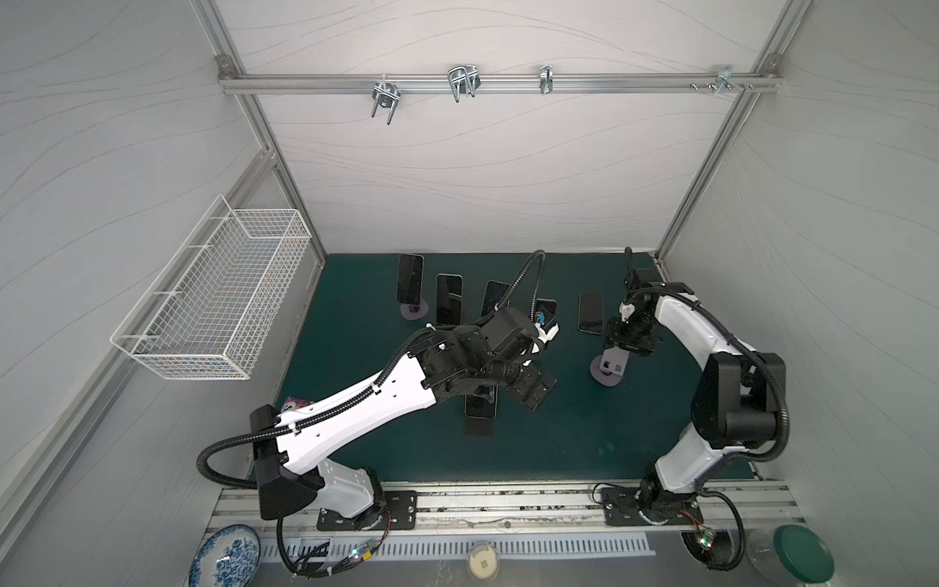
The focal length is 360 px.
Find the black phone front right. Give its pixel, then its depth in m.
(591, 305), 1.103 m
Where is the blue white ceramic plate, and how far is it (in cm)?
(230, 556), 68.6 cm
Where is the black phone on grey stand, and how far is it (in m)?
(498, 290), 0.974 m
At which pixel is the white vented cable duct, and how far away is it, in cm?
(336, 549), 71.1 cm
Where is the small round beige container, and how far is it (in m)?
(483, 558), 0.611 m
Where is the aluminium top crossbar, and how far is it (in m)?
(234, 81), 0.779 m
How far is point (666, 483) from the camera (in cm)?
63.9
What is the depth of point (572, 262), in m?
1.24
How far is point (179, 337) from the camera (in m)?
0.64
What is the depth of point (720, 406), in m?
0.48
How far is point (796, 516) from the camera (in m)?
0.75
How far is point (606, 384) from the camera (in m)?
0.93
